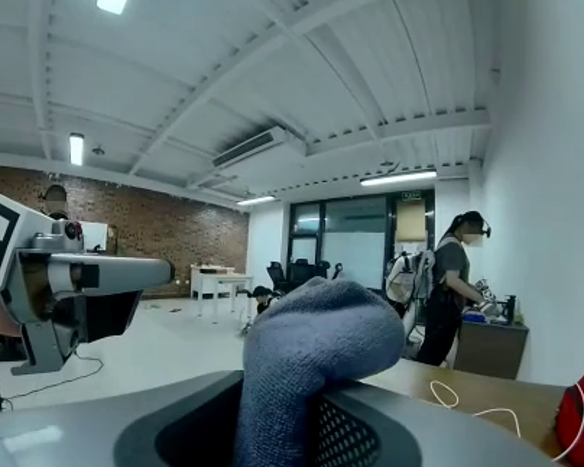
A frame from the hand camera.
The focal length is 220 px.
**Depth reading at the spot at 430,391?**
0.47 m

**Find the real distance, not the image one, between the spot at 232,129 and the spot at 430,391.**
3.56 m

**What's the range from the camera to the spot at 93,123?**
2.46 m

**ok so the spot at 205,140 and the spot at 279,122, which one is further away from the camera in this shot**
the spot at 205,140

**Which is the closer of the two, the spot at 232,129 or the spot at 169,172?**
the spot at 232,129

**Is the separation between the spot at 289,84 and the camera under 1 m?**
nope

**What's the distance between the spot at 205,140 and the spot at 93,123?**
1.82 m

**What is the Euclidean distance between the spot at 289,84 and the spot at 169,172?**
3.45 m

